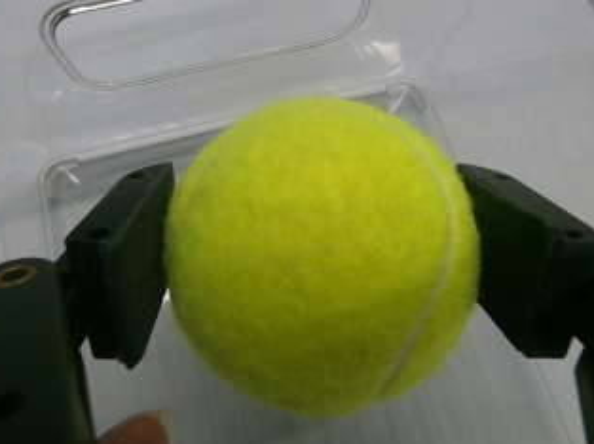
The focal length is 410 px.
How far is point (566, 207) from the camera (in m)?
0.154
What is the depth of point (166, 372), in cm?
13.4
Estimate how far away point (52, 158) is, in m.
0.156
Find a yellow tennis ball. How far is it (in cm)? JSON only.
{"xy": [321, 257], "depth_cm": 7.8}
